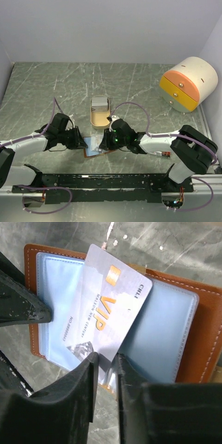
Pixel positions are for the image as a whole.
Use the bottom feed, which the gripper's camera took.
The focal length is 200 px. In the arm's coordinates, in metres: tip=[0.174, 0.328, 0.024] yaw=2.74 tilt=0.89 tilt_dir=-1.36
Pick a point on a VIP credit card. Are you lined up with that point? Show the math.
VIP credit card: pixel (109, 309)
Where the gripper would land if lowered straight down: (107, 357)
Gap right in the image ~ 0.008 m
Gap up in the image ~ 0.035 m
Image right, in the arm's axes = (cos(yaw), sin(yaw)) = (cos(2.74), sin(2.74)) = (-0.920, 0.391)
Image up, in the arm's axes = (-sin(yaw), cos(yaw)) = (-0.391, -0.920)
Move = gap right * image right + gap up * image up = 0.008 * (-0.920, 0.391) + 0.035 * (-0.391, -0.920) = (-0.021, -0.029) m
New position = tip + move = (0.174, 0.328) + (-0.021, -0.029) = (0.153, 0.299) m
Distance to move = sqrt((-0.021)**2 + (-0.029)**2) = 0.036 m
Lined up (within 0.02 m)? 0.036 >= 0.02, so no
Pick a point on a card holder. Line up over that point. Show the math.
Card holder: pixel (211, 333)
Where the gripper would land if lowered straight down: (107, 357)
Gap right in the image ~ 0.069 m
Gap up in the image ~ 0.026 m
Image right, in the arm's axes = (cos(yaw), sin(yaw)) = (cos(2.74), sin(2.74)) = (-0.920, 0.391)
Image up, in the arm's axes = (-sin(yaw), cos(yaw)) = (-0.391, -0.920)
Move = gap right * image right + gap up * image up = 0.069 * (-0.920, 0.391) + 0.026 * (-0.391, -0.920) = (-0.074, 0.003) m
New position = tip + move = (0.174, 0.328) + (-0.074, 0.003) = (0.100, 0.331) m
Distance to move = sqrt((-0.074)**2 + 0.003**2) = 0.074 m
Lined up already (within 0.02 m)? 0.074 >= 0.02, so no
